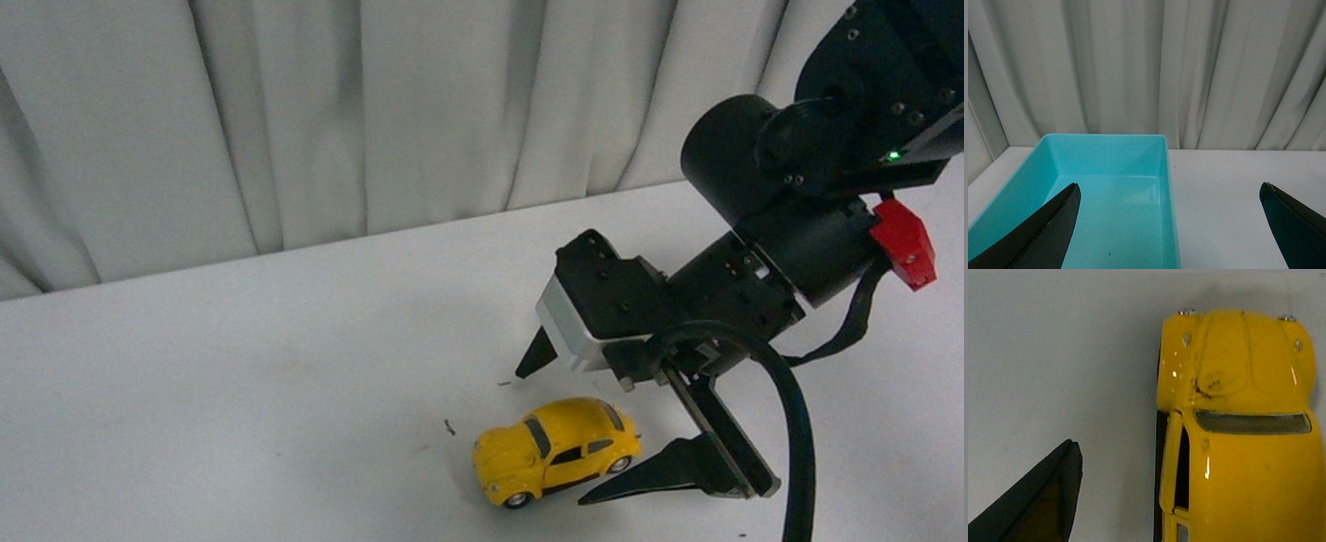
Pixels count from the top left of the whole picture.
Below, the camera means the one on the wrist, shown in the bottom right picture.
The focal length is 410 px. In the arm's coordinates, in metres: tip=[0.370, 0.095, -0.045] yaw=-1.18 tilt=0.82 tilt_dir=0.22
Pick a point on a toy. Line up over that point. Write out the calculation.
Toy: at (1241, 450)
Going straight down, the gripper lands at: (1227, 442)
Offset right in the picture ~ 0.002 m
Offset up in the picture ~ -0.002 m
Picture right, in the arm's axes = (cos(yaw), sin(yaw)) = (cos(-1.18), sin(-1.18)) = (0.381, -0.925)
Picture up, in the arm's axes = (-sin(yaw), cos(yaw)) = (0.925, 0.381)
Move = offset right * picture right + offset up * picture up = 0.002 * (0.381, -0.925) + (-0.002) * (0.925, 0.381) = (-0.001, -0.003) m
Target = tip + move = (0.370, 0.095) + (-0.001, -0.003) = (0.369, 0.092) m
Distance to move = sqrt((-0.001)**2 + (-0.003)**2) = 0.003 m
Lined up before the move (within 0.02 m)? 0.003 < 0.02, so yes
